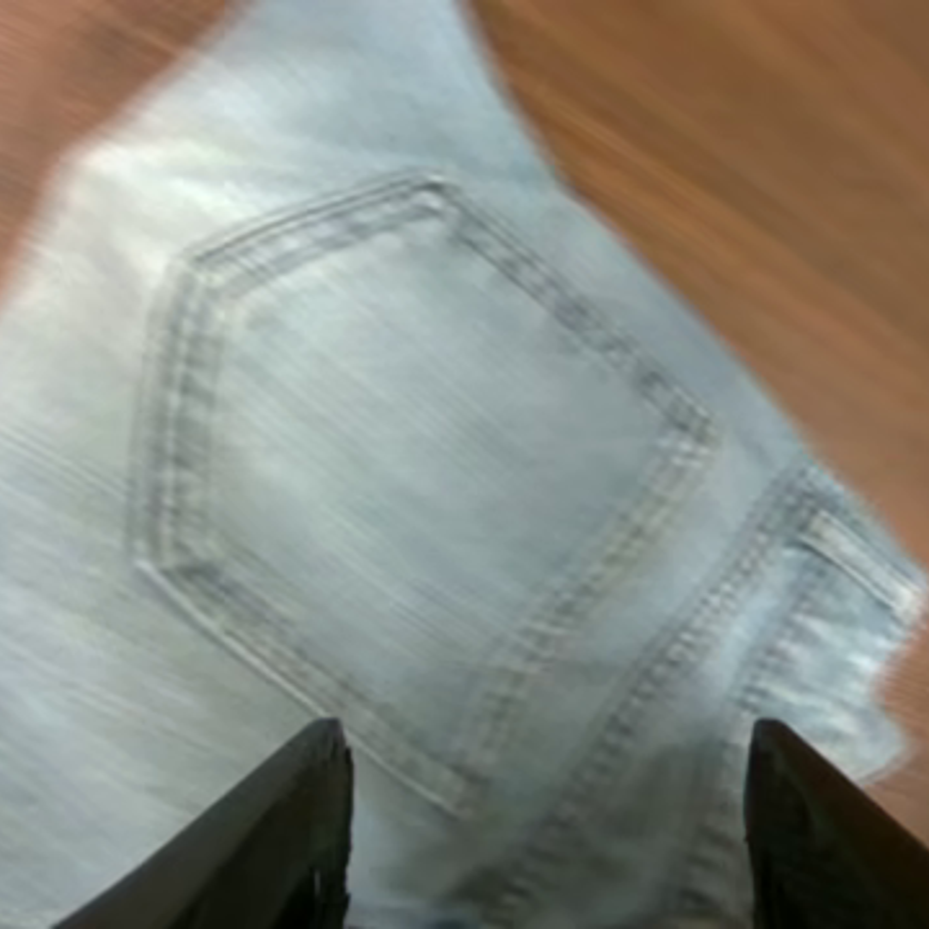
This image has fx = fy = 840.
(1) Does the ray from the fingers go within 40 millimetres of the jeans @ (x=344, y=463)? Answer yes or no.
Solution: No.
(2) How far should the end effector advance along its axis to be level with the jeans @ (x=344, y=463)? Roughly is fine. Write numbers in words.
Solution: One hundred thirty-nine millimetres.
